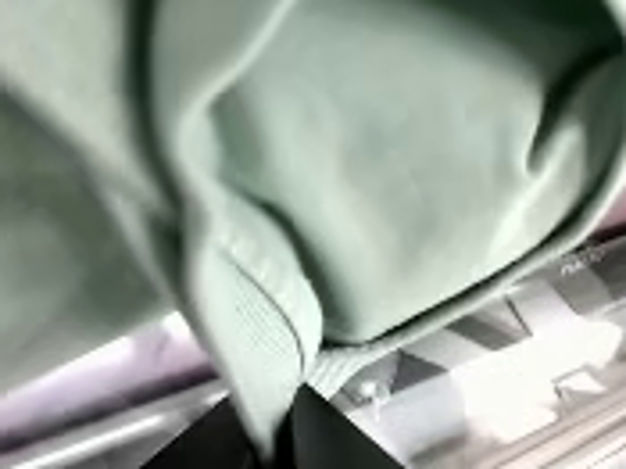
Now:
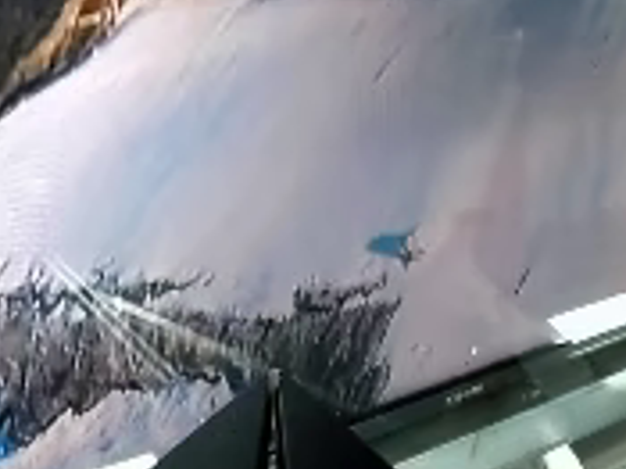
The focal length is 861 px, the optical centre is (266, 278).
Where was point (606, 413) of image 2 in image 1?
out of view
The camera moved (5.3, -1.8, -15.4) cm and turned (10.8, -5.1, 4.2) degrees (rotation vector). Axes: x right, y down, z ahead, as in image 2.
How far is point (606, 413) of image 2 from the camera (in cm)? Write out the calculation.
Match in image 1: out of view, so can't triangulate
Depth ≈ 58.4 cm
